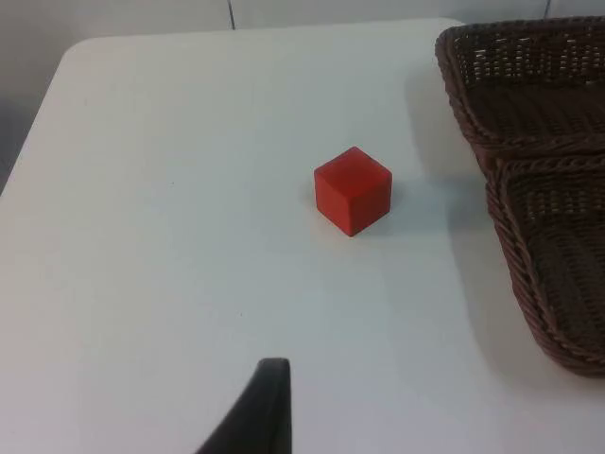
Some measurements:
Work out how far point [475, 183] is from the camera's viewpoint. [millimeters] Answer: 550mm
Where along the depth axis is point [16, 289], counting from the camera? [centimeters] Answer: 50cm
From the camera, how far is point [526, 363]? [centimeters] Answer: 43cm
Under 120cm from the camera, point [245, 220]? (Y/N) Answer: Y
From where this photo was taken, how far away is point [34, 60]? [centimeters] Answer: 77cm
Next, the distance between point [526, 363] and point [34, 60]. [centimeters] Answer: 70cm
